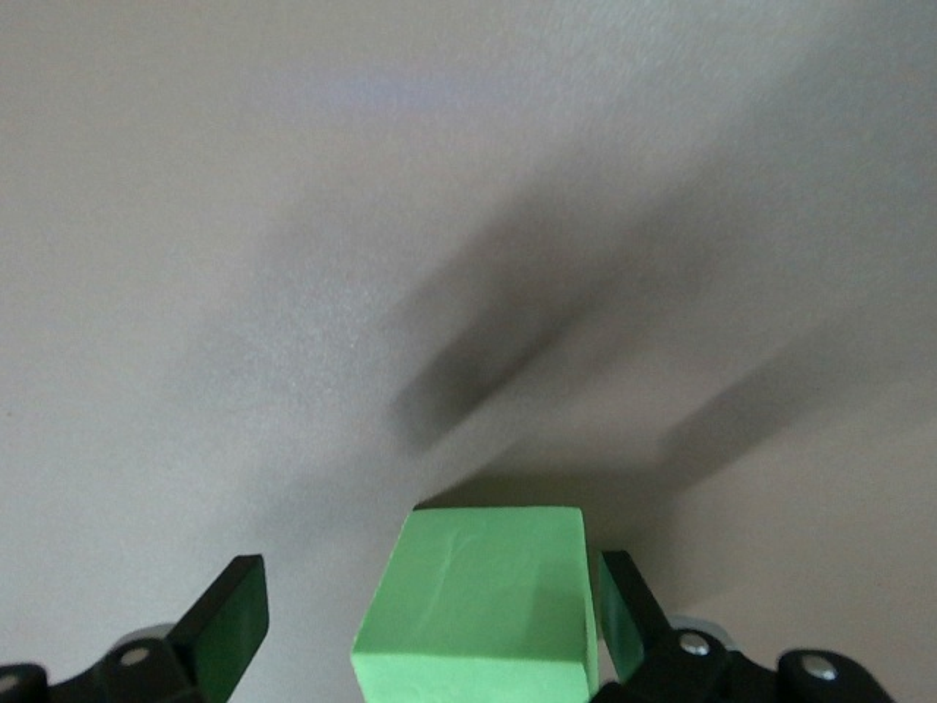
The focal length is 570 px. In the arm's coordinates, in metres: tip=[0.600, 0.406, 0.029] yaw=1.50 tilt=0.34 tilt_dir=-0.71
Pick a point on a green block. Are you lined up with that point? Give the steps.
Green block: at (483, 599)
Where the gripper would land: (458, 495)
Error right in the picture ≈ 0.016 m
Error up in the picture ≈ -0.003 m
Picture right, in the arm's axes = (cos(yaw), sin(yaw)) = (cos(1.50), sin(1.50)) = (0.071, 0.997)
Picture up, in the arm's axes = (-sin(yaw), cos(yaw)) = (-0.997, 0.071)
Move = error right · picture right + error up · picture up = 0.016 · (0.071, 0.997) + (-0.003) · (-0.997, 0.071) = (0.004, 0.016) m
New position = tip + move = (0.600, 0.406) + (0.004, 0.016) = (0.604, 0.422) m
Length of the move = √(0.004² + 0.016²) = 0.016 m
Lined up (within 0.02 m)? 0.016 < 0.02, so yes
